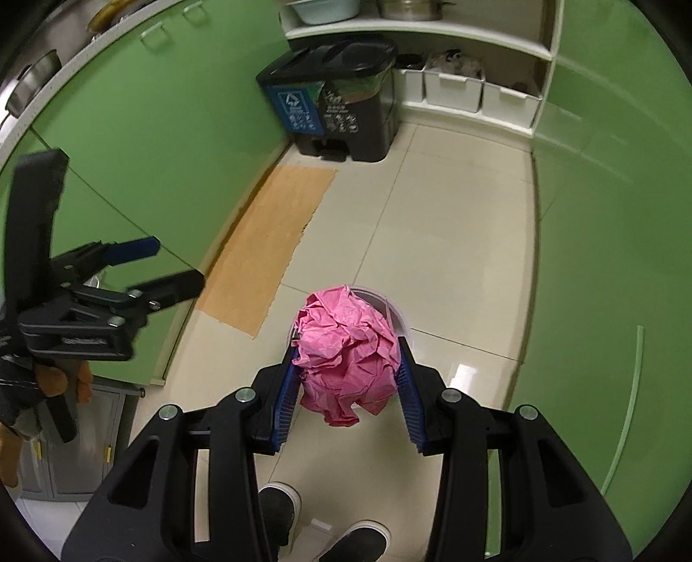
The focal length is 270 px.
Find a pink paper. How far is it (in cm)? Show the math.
Pixel: (349, 358)
Endpoints: (296, 365), (398, 346)
Apparent size = sqrt((398 - 296)**2 + (365 - 346)**2) = 104 px
Actual size ~ 4.3 cm
Distance = focal length * actual size / apparent size = 270 * 4.3 / 104 = 11.2 cm
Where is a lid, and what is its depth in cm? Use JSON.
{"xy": [366, 55], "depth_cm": 54.6}
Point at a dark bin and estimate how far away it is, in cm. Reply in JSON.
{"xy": [330, 94], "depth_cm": 61.5}
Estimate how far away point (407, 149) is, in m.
0.851
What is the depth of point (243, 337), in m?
0.698
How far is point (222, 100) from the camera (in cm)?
58.5
